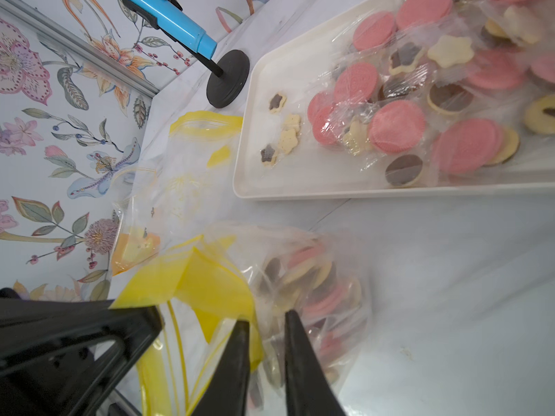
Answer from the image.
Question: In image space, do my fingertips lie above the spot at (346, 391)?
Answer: yes

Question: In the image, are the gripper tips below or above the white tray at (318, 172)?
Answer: below

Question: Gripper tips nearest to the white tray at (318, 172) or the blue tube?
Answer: white tray

